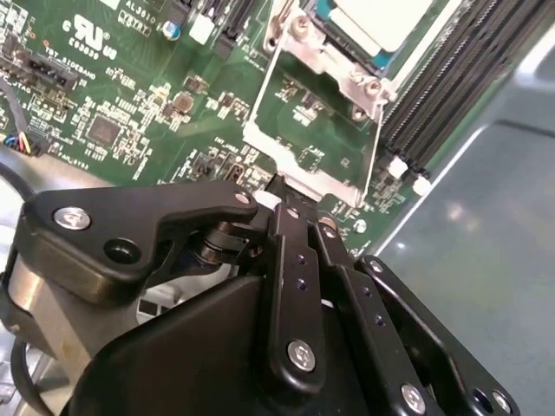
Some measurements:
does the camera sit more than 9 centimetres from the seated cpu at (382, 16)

yes

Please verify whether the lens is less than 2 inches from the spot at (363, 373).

no

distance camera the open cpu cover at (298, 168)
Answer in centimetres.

18.1 centimetres

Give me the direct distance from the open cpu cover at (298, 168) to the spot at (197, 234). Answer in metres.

0.089 metres

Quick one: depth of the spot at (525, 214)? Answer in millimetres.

152 millimetres

